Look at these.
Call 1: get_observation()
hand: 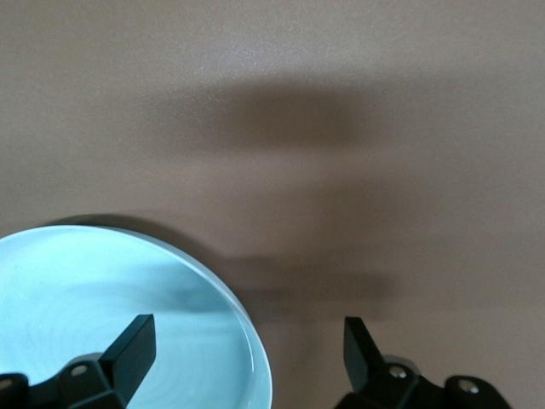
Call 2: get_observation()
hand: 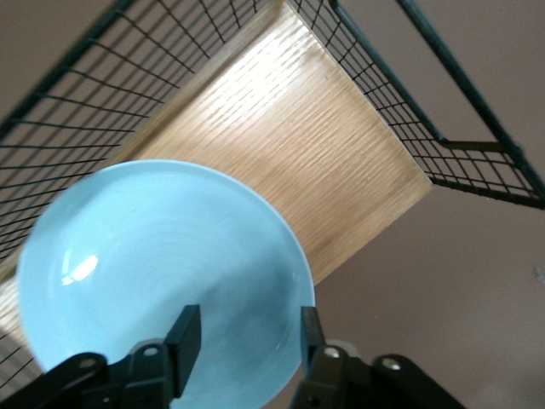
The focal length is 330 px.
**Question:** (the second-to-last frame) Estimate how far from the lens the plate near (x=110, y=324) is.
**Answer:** 190 mm

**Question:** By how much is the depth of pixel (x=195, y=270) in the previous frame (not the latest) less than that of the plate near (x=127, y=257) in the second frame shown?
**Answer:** 52 mm

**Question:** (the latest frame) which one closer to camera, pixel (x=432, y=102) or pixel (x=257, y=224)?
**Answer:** pixel (x=257, y=224)

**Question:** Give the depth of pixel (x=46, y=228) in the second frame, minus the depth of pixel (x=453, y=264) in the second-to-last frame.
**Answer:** 29 mm

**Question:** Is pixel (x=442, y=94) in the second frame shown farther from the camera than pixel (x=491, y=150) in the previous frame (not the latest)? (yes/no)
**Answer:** yes

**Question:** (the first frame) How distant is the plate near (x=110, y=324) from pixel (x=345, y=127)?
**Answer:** 170 mm

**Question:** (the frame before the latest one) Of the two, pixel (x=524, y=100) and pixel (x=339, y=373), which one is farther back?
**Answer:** pixel (x=339, y=373)

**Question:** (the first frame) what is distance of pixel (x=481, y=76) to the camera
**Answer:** 141 mm

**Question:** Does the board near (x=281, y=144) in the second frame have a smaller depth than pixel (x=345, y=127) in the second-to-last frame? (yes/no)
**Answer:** no

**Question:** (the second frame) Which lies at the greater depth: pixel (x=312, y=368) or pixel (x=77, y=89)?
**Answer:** pixel (x=77, y=89)

